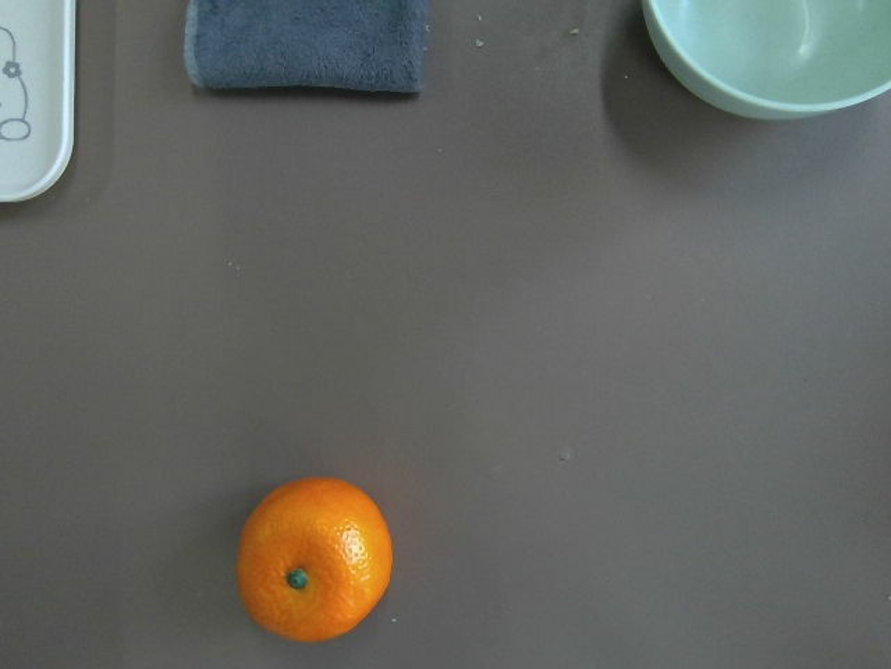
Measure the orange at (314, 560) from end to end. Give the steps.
Actual span ≈ 7.1 cm
Edges: (314, 478), (314, 640)
Apparent span = 640 − 478 = 162 px
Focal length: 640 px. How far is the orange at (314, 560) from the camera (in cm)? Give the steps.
Distance from the camera = focal length × actual span / apparent span = 640 × 7.1 / 162 = 28.0 cm
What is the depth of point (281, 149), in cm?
34.4
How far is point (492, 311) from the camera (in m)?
0.335
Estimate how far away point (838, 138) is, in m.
0.325
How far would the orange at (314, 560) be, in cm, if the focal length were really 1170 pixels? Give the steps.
Distance from the camera = focal length × actual span / apparent span = 1170 × 7.1 / 162 = 51.3 cm
